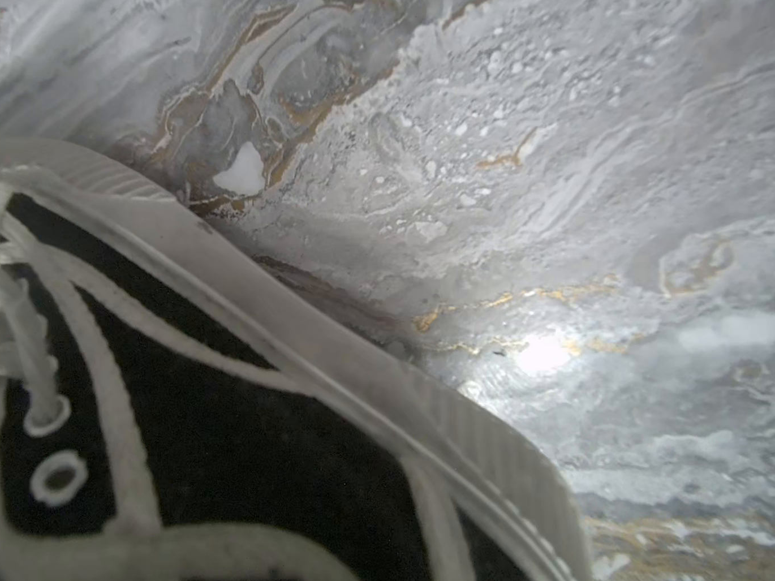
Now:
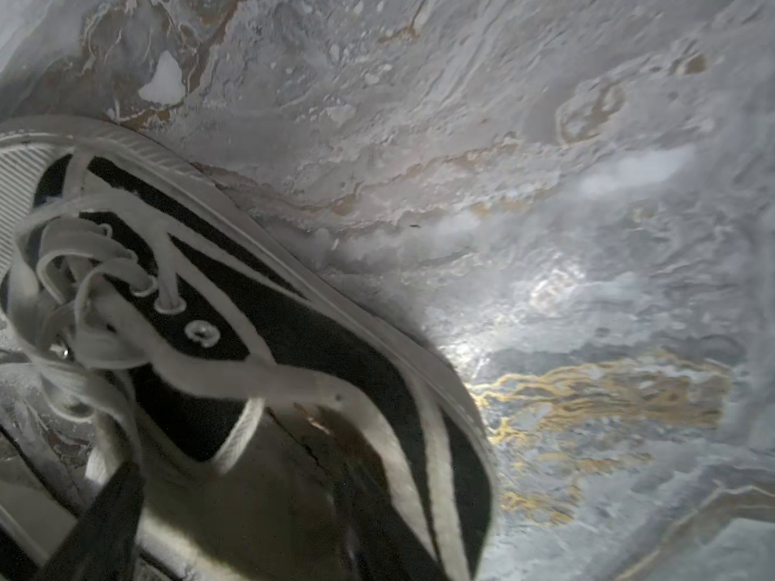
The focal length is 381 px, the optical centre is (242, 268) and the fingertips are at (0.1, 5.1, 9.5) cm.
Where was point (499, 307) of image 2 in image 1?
[582, 448]
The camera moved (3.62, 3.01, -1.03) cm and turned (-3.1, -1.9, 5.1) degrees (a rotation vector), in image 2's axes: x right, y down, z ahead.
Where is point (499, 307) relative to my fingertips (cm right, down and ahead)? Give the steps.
In image 1: (582, 448)
Lens distortion: small
With the camera's turn undone = (582, 448) rotated by (3.1, 1.9, -5.1) degrees = (612, 397)
Parallax in x = 612 − 499 = 113 px
Pixels from centre = 612 − 242 = 370 px
Depth = (focal length × move right − pixels from centre × move ahead) ÷ parallax = (381 × 3.62 − 370 × (-1.03)) ÷ 113 = (1379.22 − (-381.1)) ÷ 113 = 1760.32 ÷ 113 = 15.6 cm
Right of the camera = (x − centre x) × depth ÷ focal length = (499 − 242) × 15.6 ÷ 381 = 10.5 cm
Down from the camera = (y − centre y) × depth ÷ focal length = (307 − 268) × 15.6 ÷ 381 = 1.6 cm
Offset = (right, down, depth) − fingertips = (10.5, 1.6, 15.6) − (0.1, 5.1, 9.5) = (10.4, -3.5, 6.1) cm
Between the fingers? no
